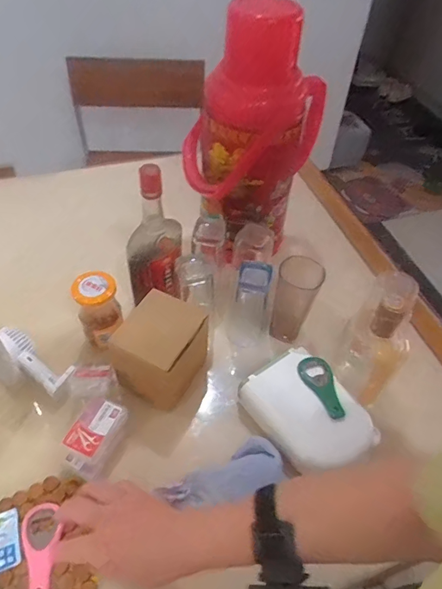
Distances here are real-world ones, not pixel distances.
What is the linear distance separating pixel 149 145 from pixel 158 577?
57.78 inches

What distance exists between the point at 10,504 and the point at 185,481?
21.0cm

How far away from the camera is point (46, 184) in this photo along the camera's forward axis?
3.047 feet

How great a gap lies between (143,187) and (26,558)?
1.500ft

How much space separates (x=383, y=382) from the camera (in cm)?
58.6

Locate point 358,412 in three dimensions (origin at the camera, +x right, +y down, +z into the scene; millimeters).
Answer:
(184, 158, 581)

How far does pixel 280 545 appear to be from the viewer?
1.207 ft

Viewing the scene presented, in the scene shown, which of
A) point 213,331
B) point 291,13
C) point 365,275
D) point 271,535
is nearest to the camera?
point 271,535

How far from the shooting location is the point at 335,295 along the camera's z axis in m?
0.83

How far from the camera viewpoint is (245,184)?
27.21 inches

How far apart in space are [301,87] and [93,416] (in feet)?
1.71

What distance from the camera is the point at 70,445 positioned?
20.69 inches

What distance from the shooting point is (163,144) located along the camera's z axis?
1581mm

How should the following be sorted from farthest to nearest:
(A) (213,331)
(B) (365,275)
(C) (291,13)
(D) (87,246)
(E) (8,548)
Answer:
1. (D) (87,246)
2. (B) (365,275)
3. (A) (213,331)
4. (C) (291,13)
5. (E) (8,548)

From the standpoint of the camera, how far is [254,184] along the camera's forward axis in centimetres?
69.1

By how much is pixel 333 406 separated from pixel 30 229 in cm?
75.3

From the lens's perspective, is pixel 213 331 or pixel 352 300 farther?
pixel 352 300

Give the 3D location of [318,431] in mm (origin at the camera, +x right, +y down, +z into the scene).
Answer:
(126, 177, 559)

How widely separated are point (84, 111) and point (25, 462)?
127.4 cm

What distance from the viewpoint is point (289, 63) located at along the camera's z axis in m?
0.57

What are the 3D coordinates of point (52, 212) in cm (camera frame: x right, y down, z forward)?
(-37.2, -18.0, 95.7)

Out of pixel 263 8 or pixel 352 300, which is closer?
pixel 263 8

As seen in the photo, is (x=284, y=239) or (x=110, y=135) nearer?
(x=284, y=239)
